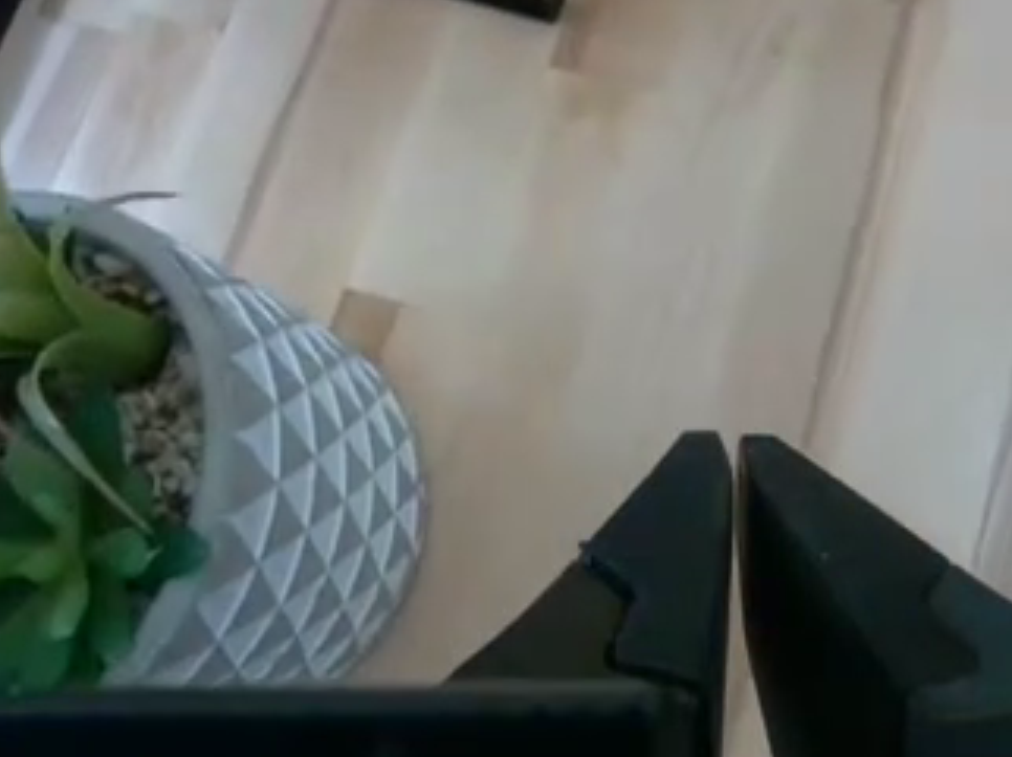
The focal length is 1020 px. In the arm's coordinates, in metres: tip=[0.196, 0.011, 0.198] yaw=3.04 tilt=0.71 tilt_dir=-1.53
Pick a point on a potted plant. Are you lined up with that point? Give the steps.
Potted plant: pixel (23, 466)
Where the gripper would land if lowered vertically: (761, 602)
Error right in the picture ≈ -0.132 m
Error up in the picture ≈ 0.016 m
Picture right, in the arm's axes = (cos(yaw), sin(yaw)) = (cos(3.04), sin(3.04)) = (-0.995, 0.101)
Picture up, in the arm's axes = (-sin(yaw), cos(yaw)) = (-0.101, -0.995)
Move = error right · picture right + error up · picture up = -0.132 · (-0.995, 0.101) + 0.016 · (-0.101, -0.995) = (0.130, -0.029) m
Goal = tip + move = (0.196, 0.011) + (0.130, -0.029) = (0.326, -0.018) m
Length of the move = √(0.130² + (-0.029)²) = 0.133 m
Lined up (within 0.02 m)? 0.133 ≥ 0.02, so no
